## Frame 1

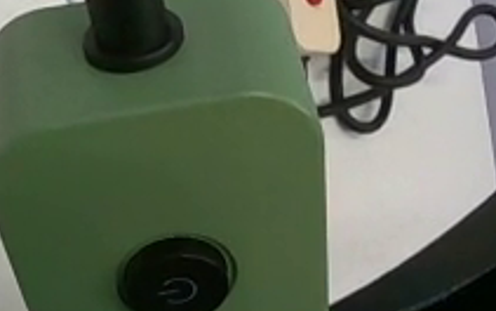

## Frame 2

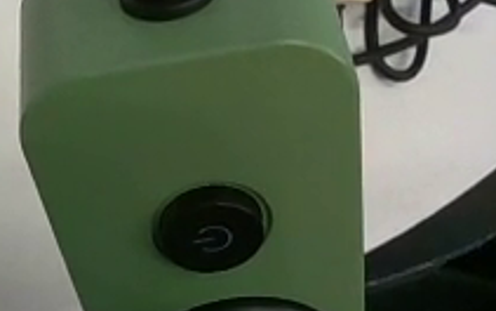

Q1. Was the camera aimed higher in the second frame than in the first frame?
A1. no

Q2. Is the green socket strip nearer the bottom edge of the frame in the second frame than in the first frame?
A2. no

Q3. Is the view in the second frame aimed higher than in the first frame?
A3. no

